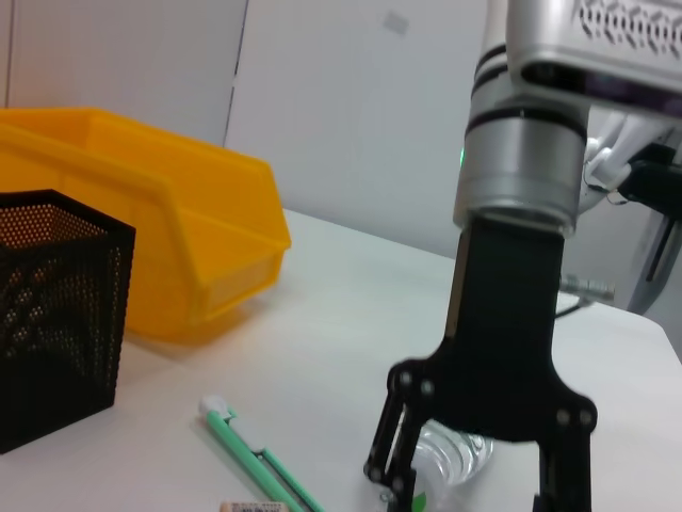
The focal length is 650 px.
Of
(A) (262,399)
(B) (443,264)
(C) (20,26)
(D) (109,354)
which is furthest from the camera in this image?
(B) (443,264)

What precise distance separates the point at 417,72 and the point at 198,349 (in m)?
0.512

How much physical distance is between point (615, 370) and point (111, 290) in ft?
1.526

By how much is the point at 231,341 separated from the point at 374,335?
13.1cm

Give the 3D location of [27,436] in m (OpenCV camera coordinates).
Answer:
(-0.155, 0.090, 0.330)

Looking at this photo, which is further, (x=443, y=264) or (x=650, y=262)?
(x=650, y=262)

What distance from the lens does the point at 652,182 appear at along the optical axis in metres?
1.943

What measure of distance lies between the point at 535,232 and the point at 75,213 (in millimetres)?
250

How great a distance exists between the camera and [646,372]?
61.7 centimetres

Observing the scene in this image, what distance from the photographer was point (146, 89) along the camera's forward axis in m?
0.686

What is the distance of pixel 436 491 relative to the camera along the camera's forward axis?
36.8 cm

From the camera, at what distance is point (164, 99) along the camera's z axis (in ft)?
2.386

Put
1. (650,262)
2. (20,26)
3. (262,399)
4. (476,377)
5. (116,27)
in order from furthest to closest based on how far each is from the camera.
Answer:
(650,262)
(116,27)
(20,26)
(262,399)
(476,377)

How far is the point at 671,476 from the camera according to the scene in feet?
1.466

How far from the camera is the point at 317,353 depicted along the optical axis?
0.499m

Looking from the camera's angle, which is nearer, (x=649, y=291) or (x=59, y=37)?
(x=59, y=37)

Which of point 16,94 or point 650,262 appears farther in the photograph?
point 650,262

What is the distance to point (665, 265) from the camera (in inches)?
83.36

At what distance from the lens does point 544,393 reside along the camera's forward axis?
257 mm

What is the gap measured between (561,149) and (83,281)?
9.13 inches

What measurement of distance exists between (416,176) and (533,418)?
63.0cm

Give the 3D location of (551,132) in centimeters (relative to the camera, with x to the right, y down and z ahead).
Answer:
(8.6, -5.0, 25.8)

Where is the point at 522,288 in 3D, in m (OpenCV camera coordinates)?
(0.076, 0.012, 0.262)
